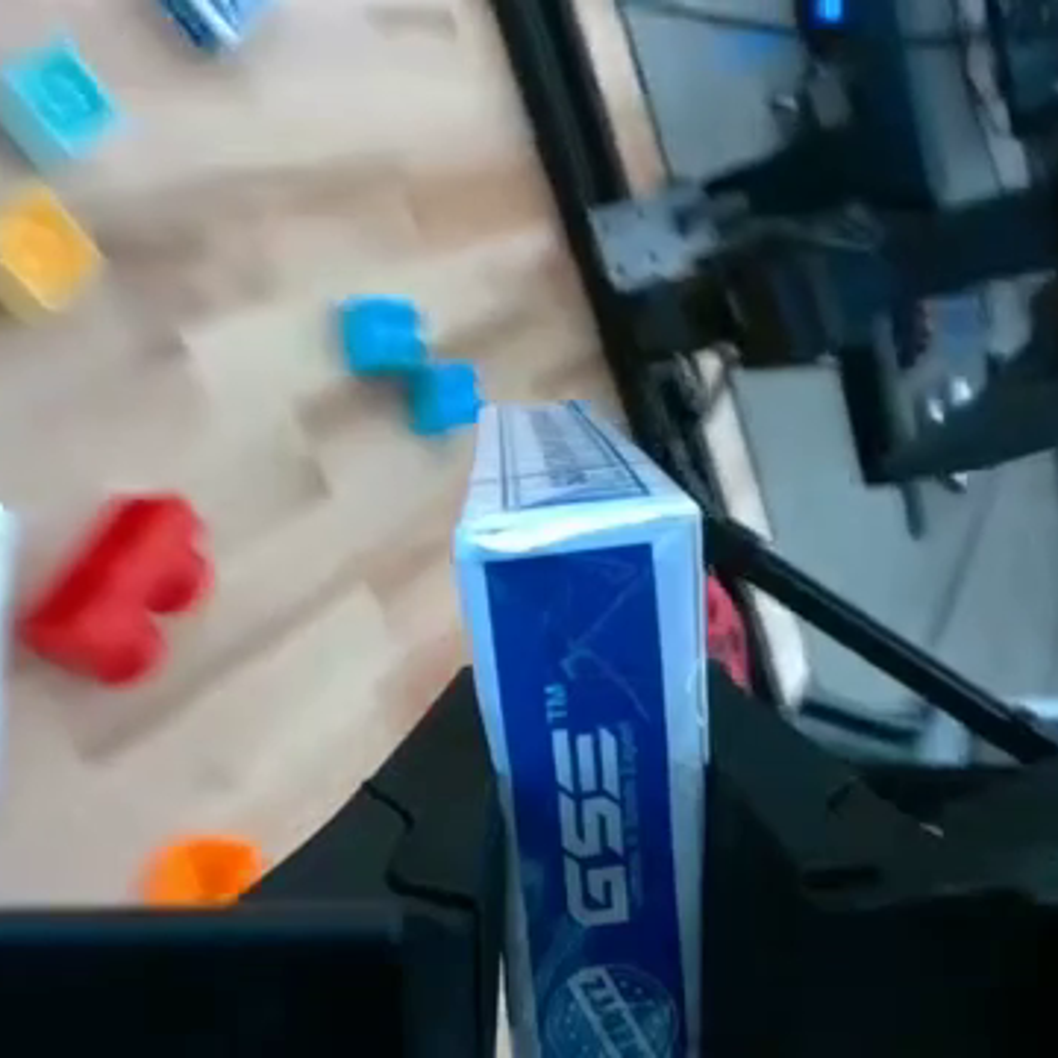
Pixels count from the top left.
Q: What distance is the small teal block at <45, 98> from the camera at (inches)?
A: 12.7 in.
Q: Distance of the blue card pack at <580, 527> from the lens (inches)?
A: Maybe 3.0 in.
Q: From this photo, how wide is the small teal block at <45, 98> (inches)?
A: I'd estimate 1.4 in.
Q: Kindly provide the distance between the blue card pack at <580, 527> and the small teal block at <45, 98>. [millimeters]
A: I'd say 329 mm.
